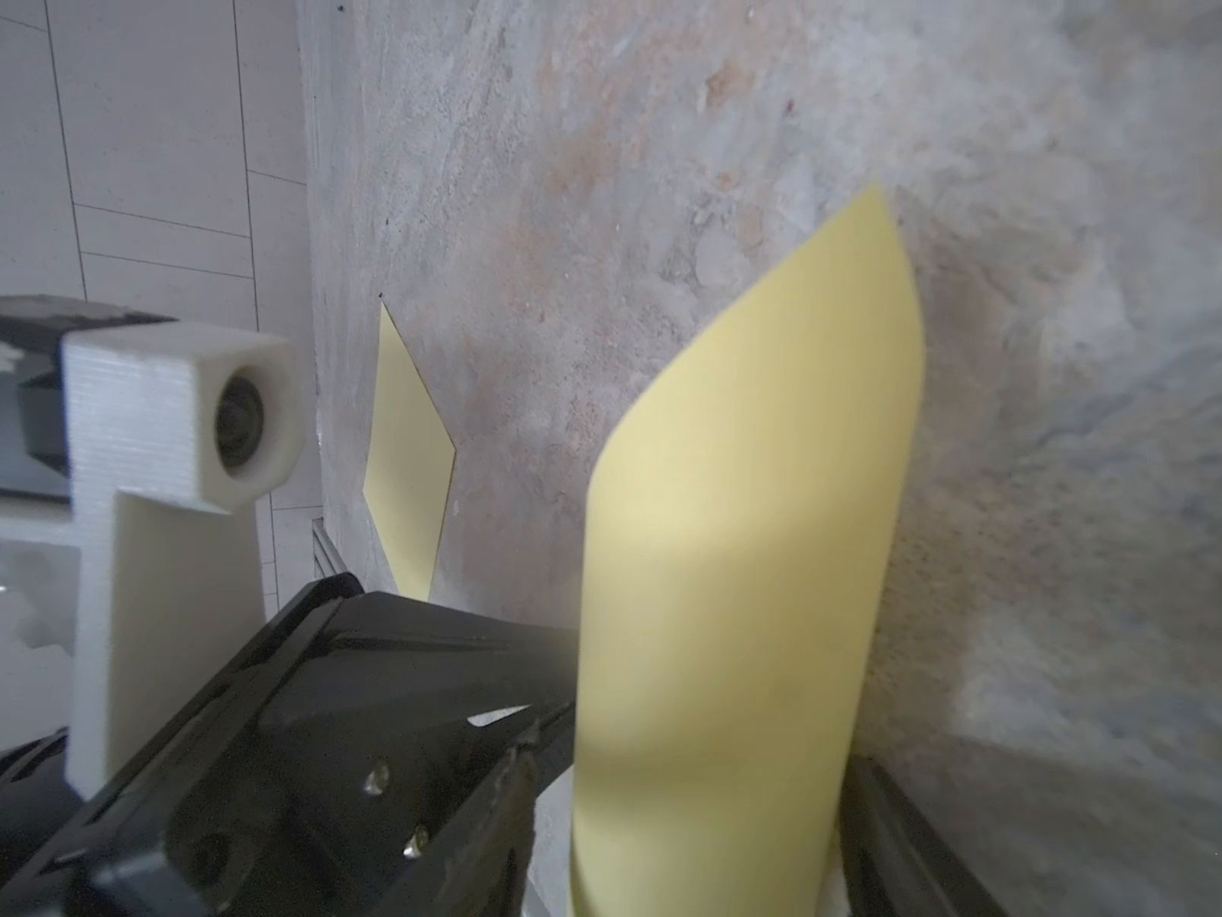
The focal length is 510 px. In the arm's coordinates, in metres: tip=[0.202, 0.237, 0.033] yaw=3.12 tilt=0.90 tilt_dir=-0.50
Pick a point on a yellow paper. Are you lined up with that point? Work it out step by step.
Yellow paper: pixel (409, 456)
Spot straight below the gripper: (776, 728)
Gap right in the picture ≈ -0.274 m
Gap up in the picture ≈ 0.045 m
Picture right, in the arm's axes = (cos(yaw), sin(yaw)) = (cos(3.12), sin(3.12)) = (-1.000, 0.022)
Picture up, in the arm's axes = (-sin(yaw), cos(yaw)) = (-0.022, -1.000)
Move = gap right * picture right + gap up * picture up = -0.274 * (-1.000, 0.022) + 0.045 * (-0.022, -1.000) = (0.273, -0.051) m
Target = tip + move = (0.202, 0.237) + (0.273, -0.051) = (0.475, 0.186) m
Length of the move = sqrt(0.273^2 + (-0.051)^2) = 0.278 m
Lined up (within 0.02 m)? 0.278 >= 0.02, so no
